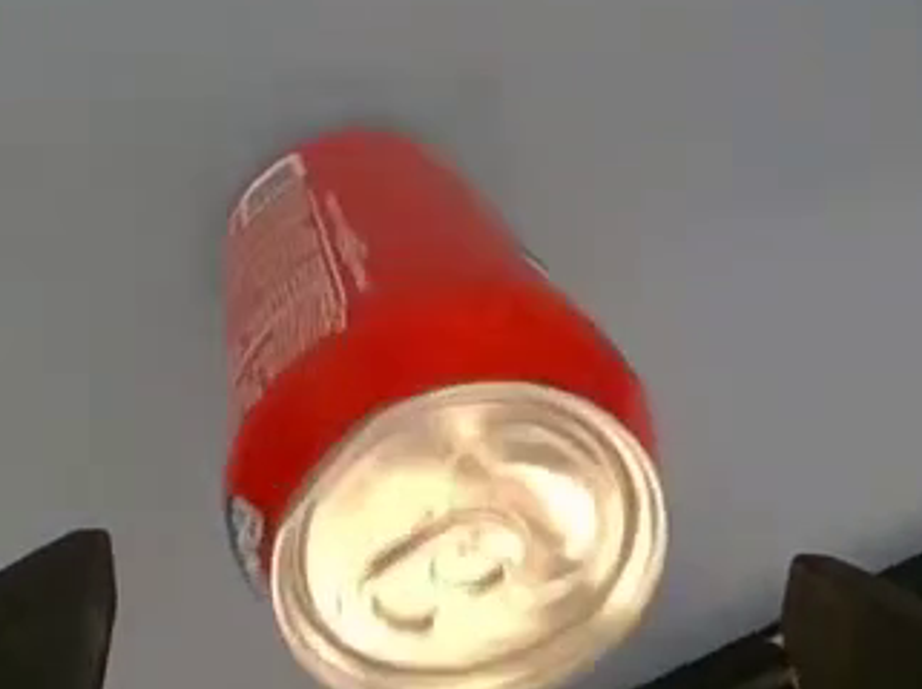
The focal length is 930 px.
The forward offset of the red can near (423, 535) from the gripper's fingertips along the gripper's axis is 0.008 m.
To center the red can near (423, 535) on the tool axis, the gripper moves 0.004 m left and 0.003 m up.
